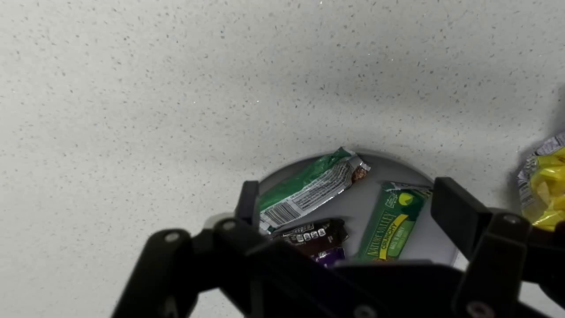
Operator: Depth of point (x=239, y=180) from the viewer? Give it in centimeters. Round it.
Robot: The depth is 35 cm.
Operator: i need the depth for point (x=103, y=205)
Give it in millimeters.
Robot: Close to 376 mm.
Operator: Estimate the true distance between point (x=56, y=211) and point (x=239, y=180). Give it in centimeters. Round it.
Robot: It comes to 23 cm.
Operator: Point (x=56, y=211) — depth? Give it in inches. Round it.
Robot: 15 in or so.
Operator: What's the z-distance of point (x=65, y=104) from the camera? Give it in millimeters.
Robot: The depth is 318 mm.
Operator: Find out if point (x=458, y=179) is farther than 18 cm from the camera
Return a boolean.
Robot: true
